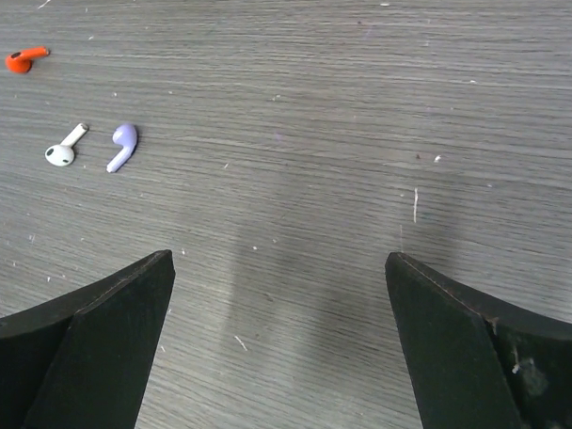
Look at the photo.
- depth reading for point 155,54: 242 mm
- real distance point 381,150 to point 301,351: 109 mm
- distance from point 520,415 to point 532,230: 119 mm
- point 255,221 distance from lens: 203 mm
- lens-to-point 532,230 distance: 163 mm
